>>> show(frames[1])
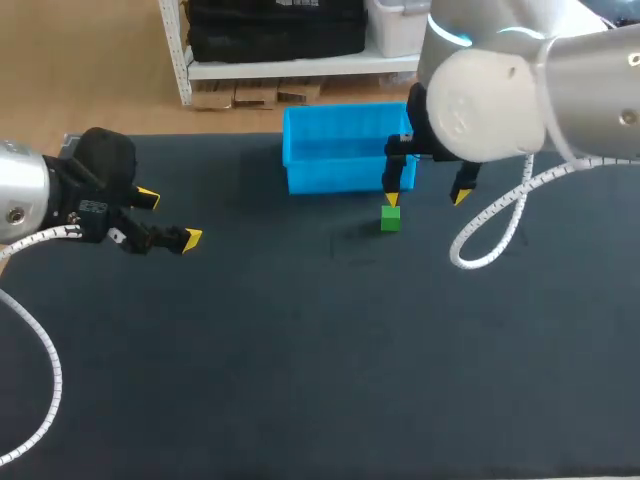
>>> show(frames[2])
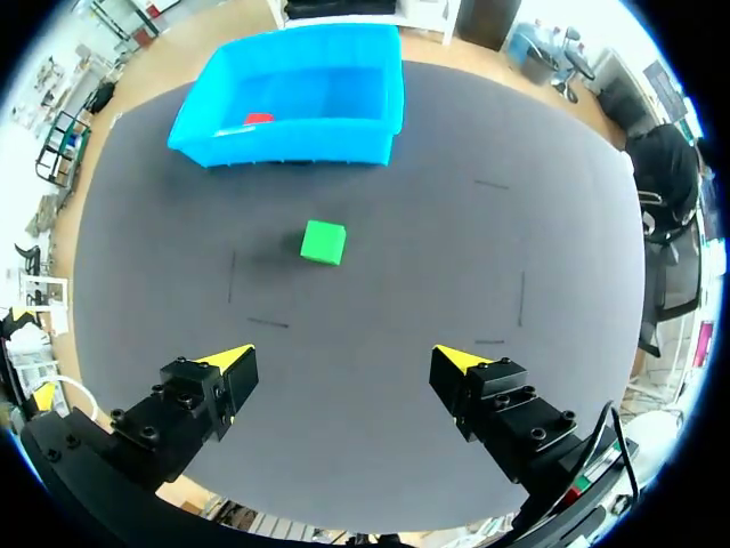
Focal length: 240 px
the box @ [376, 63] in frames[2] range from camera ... 0.22m
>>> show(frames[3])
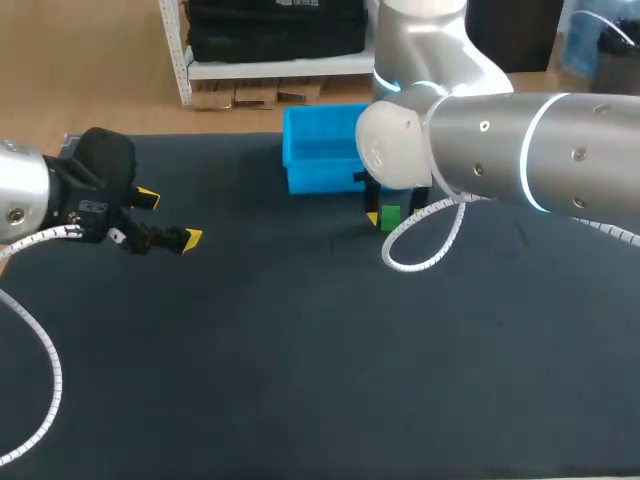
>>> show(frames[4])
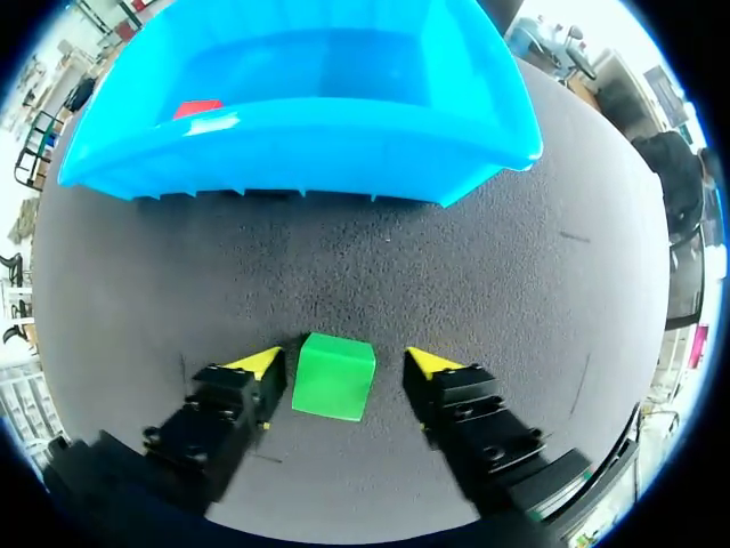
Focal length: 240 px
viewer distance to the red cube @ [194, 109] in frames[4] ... 0.09m
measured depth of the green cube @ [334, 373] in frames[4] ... 0.09m
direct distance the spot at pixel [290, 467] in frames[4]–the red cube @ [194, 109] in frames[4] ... 0.22m
